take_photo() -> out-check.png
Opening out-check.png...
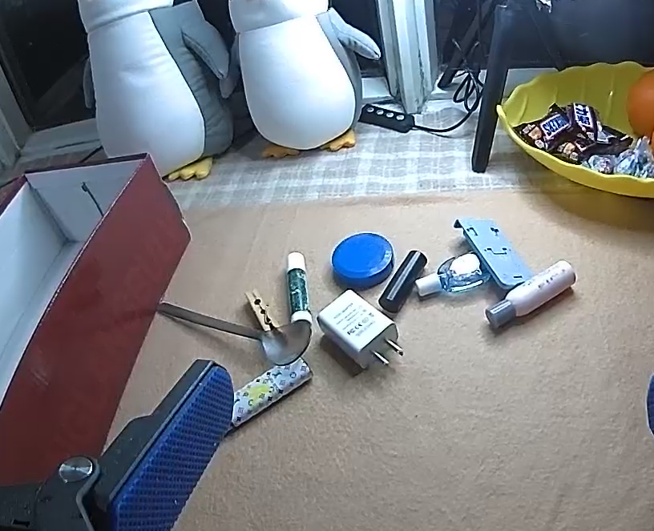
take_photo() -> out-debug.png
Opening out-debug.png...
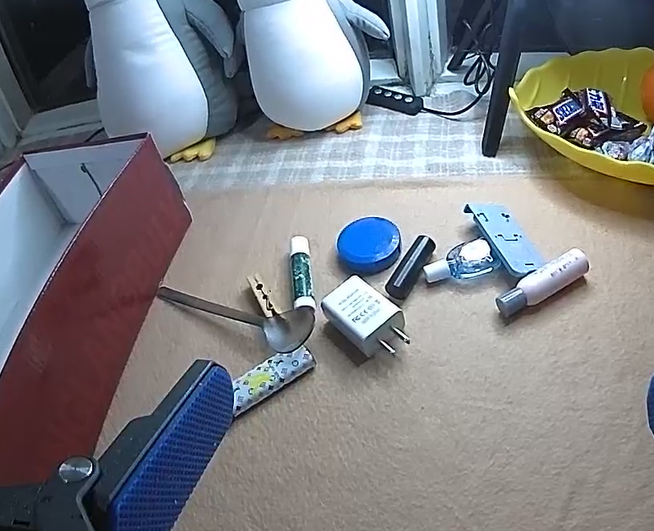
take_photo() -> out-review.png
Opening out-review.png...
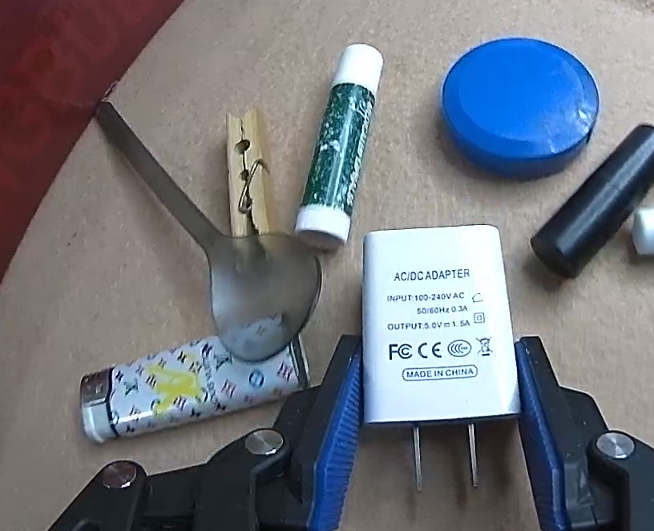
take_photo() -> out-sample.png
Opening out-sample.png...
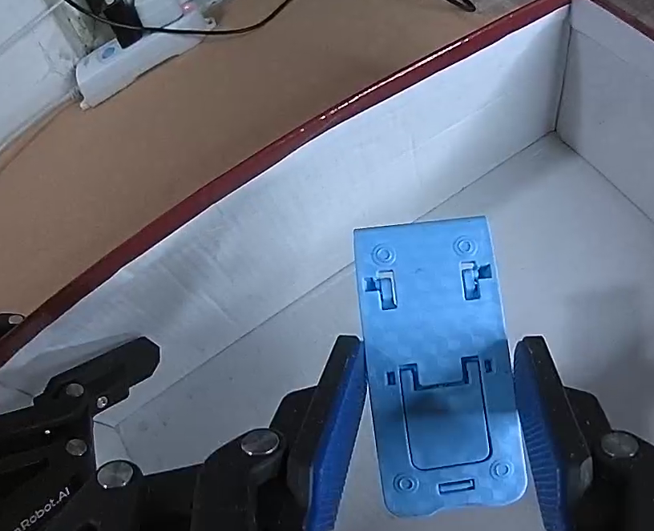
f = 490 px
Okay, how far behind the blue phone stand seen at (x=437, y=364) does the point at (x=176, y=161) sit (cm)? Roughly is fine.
21 centimeters

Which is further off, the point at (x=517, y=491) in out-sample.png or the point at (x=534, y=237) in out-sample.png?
the point at (x=534, y=237) in out-sample.png

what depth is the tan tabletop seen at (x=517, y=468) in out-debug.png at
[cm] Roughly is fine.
25 centimeters

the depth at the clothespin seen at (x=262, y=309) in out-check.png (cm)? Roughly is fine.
38 centimeters

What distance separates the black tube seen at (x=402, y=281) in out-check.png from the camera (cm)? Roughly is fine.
37 centimeters

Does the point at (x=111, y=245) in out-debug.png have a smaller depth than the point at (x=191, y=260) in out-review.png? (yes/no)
no

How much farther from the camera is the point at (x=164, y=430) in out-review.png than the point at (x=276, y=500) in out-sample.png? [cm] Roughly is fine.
7 centimeters

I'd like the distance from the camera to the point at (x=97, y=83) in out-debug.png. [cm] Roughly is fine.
51 centimeters

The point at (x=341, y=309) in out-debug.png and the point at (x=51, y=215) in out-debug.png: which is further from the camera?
the point at (x=51, y=215) in out-debug.png

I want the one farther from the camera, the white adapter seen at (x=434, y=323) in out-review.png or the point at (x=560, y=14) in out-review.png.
the point at (x=560, y=14) in out-review.png

